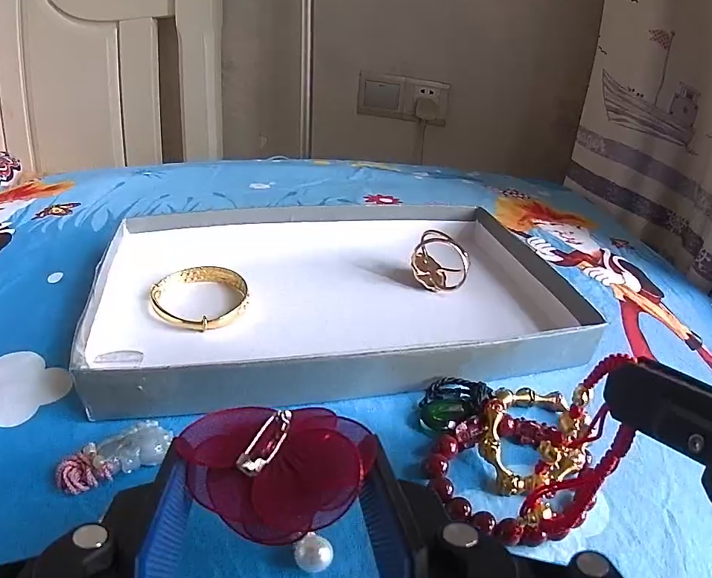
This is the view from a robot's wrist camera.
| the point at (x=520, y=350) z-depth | 234 millimeters |
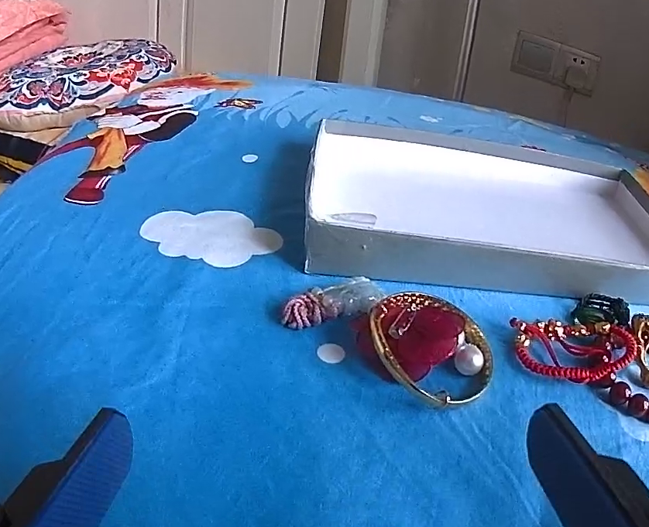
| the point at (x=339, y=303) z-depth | 228 millimeters |
